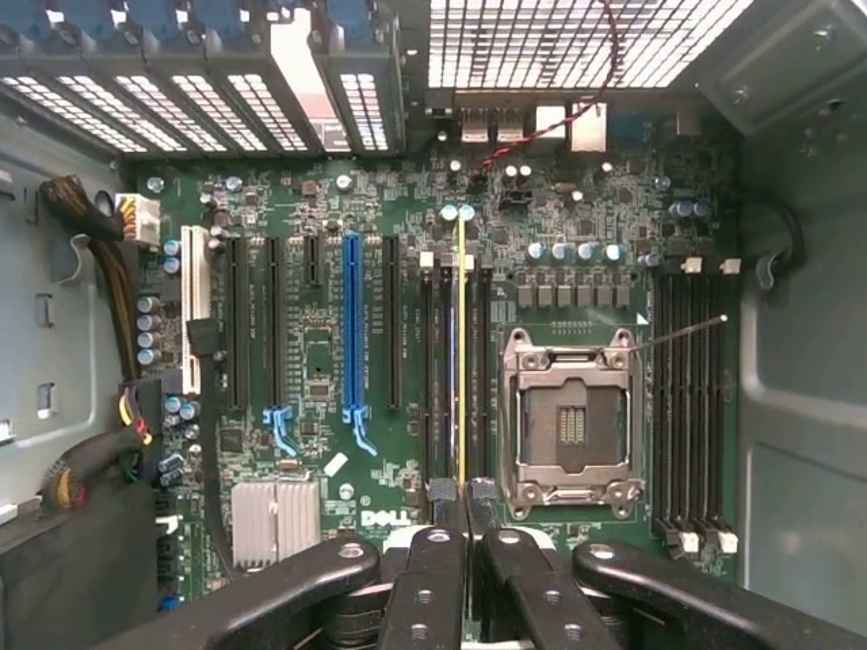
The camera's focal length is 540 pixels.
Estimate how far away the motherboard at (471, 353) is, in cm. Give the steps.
Real size ≈ 32.2 cm
Endpoints: (144, 366), (735, 343)
Apparent size = √((735 - 144)² + (366 - 343)²) = 591 px
Distance = focal length · real size / apparent size = 540 · 32.2 / 591 = 29.4 cm
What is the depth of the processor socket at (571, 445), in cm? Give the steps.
Real size ≈ 8.4 cm
Endpoints: (571, 347), (571, 504)
Apparent size = 504 - 347 = 157 px
Distance = focal length · real size / apparent size = 540 · 8.4 / 157 = 28.9 cm
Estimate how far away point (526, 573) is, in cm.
9.4
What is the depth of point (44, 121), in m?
0.22
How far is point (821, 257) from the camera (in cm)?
23.6
